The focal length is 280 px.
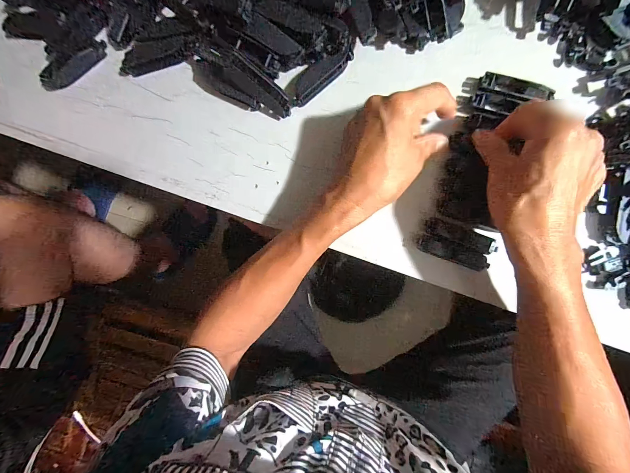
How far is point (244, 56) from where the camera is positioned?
0.843 ft

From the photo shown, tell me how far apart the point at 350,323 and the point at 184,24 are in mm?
715

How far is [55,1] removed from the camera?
268 mm

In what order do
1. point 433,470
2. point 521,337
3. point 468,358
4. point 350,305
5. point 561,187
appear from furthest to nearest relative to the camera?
1. point 350,305
2. point 468,358
3. point 521,337
4. point 433,470
5. point 561,187

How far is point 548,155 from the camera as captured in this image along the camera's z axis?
0.186m

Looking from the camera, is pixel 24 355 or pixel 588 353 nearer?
pixel 588 353

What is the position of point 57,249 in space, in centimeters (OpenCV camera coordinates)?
(-41.2, 2.1, 44.1)

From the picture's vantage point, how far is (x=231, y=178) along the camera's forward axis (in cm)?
29.5

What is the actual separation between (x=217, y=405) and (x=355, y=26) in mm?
350

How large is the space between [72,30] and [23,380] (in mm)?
570

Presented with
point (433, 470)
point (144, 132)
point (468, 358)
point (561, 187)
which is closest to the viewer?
point (561, 187)

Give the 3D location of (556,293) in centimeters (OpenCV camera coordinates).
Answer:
(17.1, 4.1, 19.6)

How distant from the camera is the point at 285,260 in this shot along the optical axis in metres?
0.246

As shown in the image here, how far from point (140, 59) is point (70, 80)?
0.076 metres

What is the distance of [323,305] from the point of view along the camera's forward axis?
31.05 inches

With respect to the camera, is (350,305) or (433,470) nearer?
(433,470)

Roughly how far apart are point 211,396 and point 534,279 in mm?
268

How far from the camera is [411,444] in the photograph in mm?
236

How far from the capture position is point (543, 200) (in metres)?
0.190

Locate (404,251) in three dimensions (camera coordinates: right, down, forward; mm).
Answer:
(93, 16, 285)

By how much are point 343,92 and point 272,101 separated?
72 millimetres

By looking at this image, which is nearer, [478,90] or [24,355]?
[478,90]

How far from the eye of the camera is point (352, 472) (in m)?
0.210
